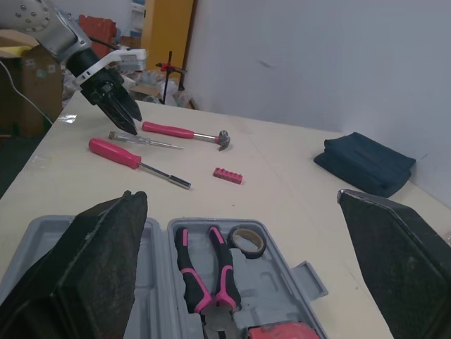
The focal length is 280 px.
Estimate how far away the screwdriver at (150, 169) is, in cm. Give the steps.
Actual size ≈ 16.8 cm
Endpoints: (89, 142), (189, 186)
Apparent size = √((189 − 89)² + (186 − 142)²) = 109 px
Distance from the camera = focal length × actual size ÷ apparent size = 280 × 16.8 ÷ 109 = 43.2 cm
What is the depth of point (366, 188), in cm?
54.5
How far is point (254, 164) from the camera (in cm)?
53.3
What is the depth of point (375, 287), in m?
0.078
